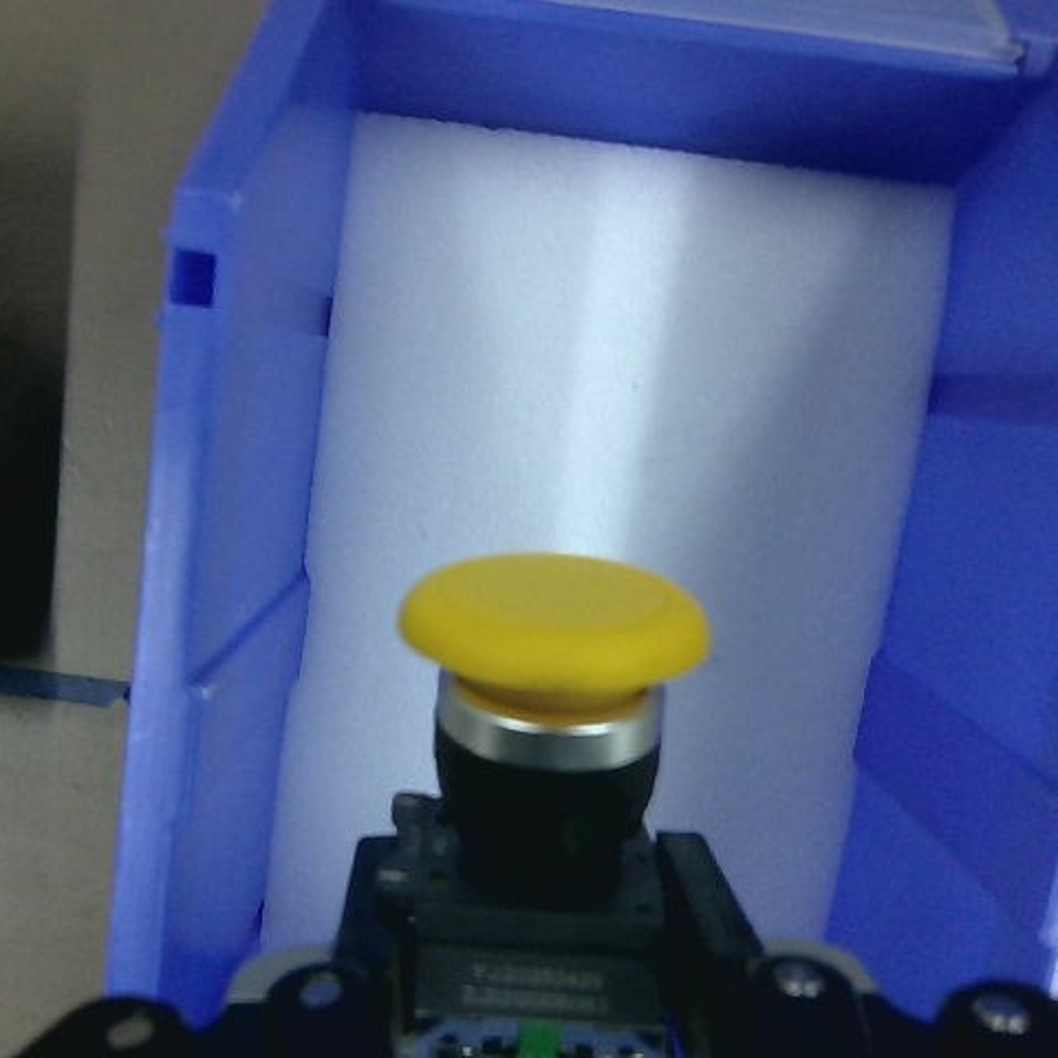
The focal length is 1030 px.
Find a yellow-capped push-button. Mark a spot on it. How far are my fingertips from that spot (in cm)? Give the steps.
Where the fingertips would meet: at (529, 898), depth ≈ 16.0 cm
Yellow-capped push-button: at (560, 629), depth ≈ 13.3 cm
Forward = object depth − fingertip depth = 13.3 − 16.0 = -2.7 cm
Right of the fingertips ≈ 0.2 cm
Down from the fingertips ≈ -4.5 cm
Distance = √(forward² + right² + down²) = √((-2.7)² + 0.2² + (-4.5)²) = 5.3 cm
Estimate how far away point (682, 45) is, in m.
0.256
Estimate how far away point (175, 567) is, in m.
0.200
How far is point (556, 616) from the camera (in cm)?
13.6
